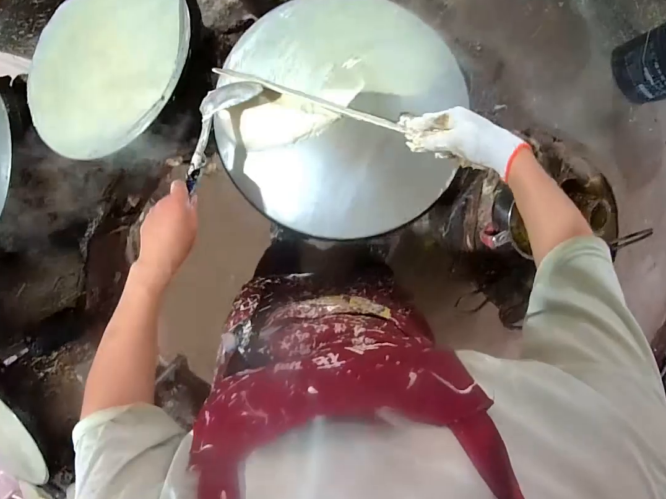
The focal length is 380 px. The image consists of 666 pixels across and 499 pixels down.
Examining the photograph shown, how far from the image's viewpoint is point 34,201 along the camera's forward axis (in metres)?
0.810

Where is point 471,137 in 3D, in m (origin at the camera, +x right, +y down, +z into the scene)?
(0.174, -0.138, 0.439)

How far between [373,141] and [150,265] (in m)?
0.350

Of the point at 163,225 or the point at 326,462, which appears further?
the point at 163,225

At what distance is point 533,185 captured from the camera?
400mm

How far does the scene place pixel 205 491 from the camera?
0.670 ft

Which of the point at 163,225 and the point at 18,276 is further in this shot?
the point at 18,276

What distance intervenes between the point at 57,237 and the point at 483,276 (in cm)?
116.4

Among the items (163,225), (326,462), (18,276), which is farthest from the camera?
(18,276)

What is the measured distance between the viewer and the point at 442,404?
0.850ft

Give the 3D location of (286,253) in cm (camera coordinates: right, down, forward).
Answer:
(-15.7, 1.4, 129.1)

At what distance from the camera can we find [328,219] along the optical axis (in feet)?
1.922

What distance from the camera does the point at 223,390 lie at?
32.1 centimetres

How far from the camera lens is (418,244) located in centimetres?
131.1

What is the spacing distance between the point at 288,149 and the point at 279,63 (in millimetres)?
136

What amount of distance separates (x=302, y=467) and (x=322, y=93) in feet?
1.593

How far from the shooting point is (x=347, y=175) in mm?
560

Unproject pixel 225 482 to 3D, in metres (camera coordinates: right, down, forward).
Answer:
(-0.068, 0.155, 0.210)

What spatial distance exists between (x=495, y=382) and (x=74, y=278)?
129.9 centimetres

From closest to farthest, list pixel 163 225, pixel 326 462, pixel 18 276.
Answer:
pixel 326 462
pixel 163 225
pixel 18 276

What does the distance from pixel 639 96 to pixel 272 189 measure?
151.3cm

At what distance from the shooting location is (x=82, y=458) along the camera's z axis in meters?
0.261
